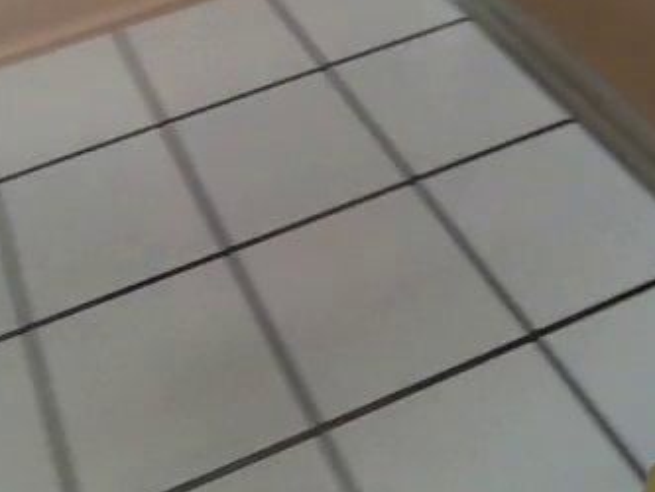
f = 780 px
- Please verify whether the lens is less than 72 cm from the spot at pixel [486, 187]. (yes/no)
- Yes
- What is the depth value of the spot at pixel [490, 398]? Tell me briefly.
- About 32.2 cm from the camera.
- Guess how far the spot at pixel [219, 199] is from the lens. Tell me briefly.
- The spot at pixel [219, 199] sits about 39.1 cm away.
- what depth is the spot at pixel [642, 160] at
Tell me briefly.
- It's 40.5 cm away.
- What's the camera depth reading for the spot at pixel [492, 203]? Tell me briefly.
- Depth: 38.6 cm.
